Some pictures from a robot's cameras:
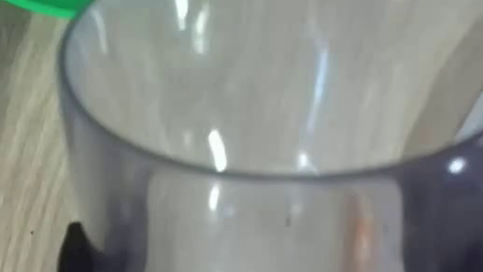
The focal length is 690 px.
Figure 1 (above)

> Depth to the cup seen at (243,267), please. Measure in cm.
11.0cm
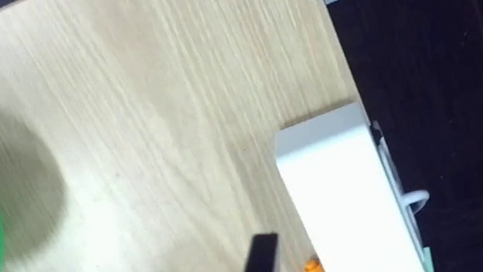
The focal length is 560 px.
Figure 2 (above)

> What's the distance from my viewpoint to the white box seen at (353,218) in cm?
42.4cm
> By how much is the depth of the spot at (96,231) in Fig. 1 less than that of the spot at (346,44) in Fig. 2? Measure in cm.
104.5cm
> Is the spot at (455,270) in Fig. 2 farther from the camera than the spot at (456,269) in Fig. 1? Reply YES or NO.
YES
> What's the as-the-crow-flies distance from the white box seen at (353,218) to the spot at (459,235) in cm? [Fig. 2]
93.6cm
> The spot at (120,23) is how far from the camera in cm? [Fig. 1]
15.4cm
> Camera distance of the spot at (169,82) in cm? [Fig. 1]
16.9cm
